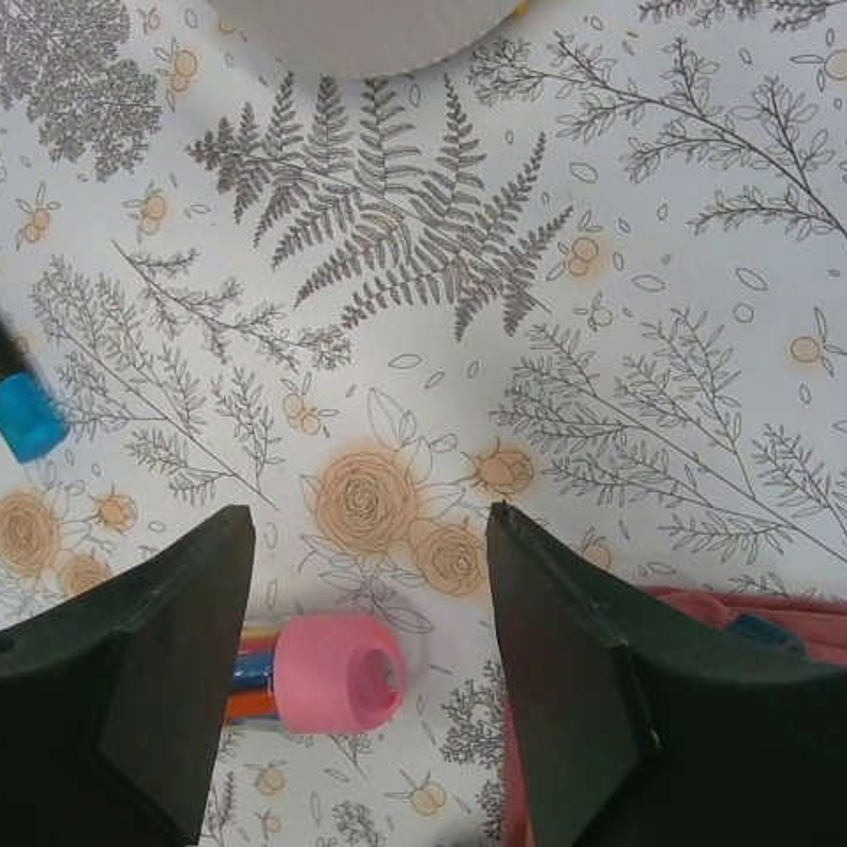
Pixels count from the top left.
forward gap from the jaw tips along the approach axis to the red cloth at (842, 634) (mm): 7
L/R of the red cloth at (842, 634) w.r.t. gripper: right
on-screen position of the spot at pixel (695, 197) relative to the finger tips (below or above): above
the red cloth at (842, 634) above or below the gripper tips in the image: below
